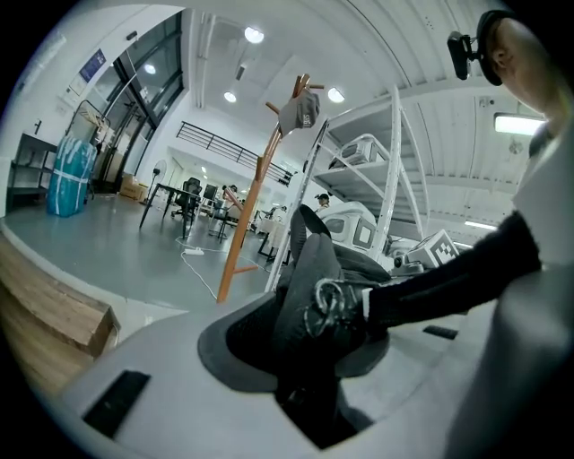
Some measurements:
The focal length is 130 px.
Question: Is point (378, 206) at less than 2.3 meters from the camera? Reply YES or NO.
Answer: YES

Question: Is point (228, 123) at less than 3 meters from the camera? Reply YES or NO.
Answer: NO

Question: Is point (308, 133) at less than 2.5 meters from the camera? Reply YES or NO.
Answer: NO

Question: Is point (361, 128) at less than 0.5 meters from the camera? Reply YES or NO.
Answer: NO

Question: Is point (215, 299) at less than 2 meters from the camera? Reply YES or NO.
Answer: YES

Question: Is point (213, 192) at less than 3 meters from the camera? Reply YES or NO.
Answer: NO

